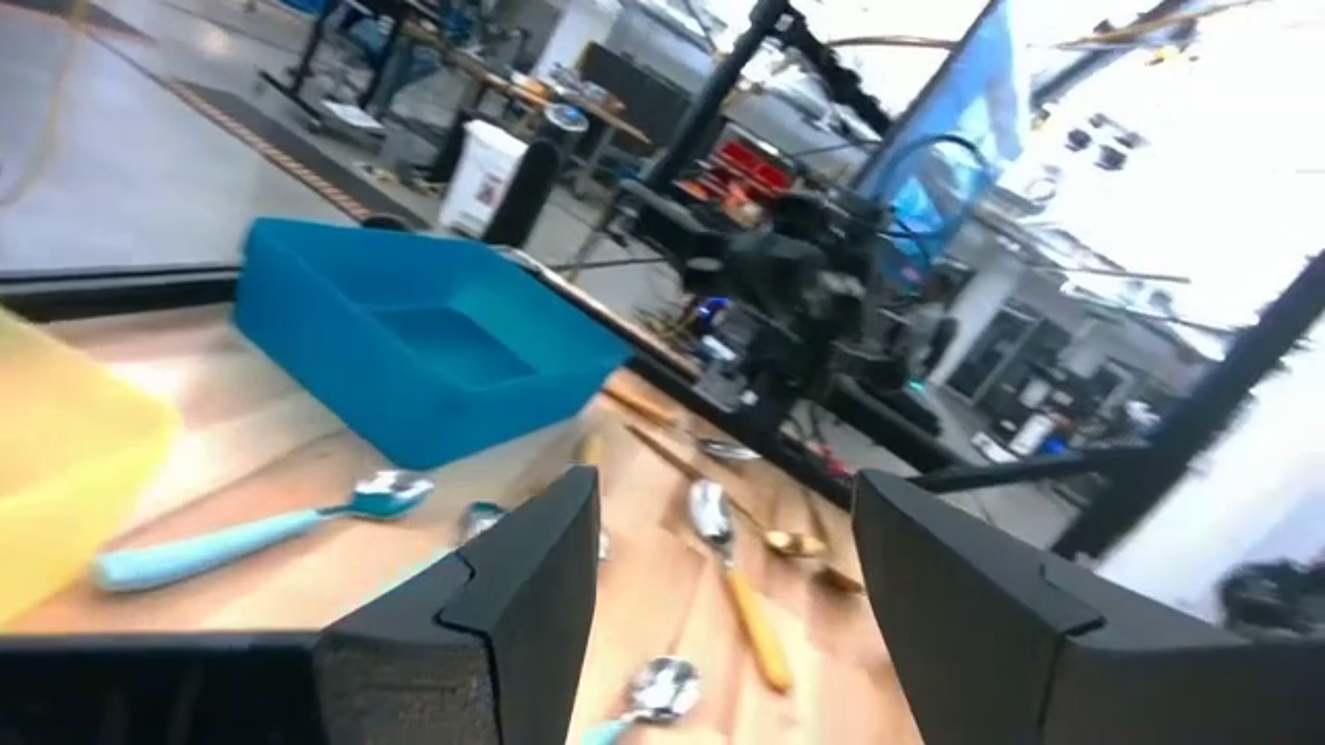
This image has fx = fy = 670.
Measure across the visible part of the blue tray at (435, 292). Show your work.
Physical size ≈ 22.2 cm
Edges: (259, 219), (539, 425)
Apparent size = √((539 − 259)² + (425 − 219)²) = 348 px
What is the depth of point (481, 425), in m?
0.416
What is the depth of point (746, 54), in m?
1.105
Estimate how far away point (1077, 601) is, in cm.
6.3
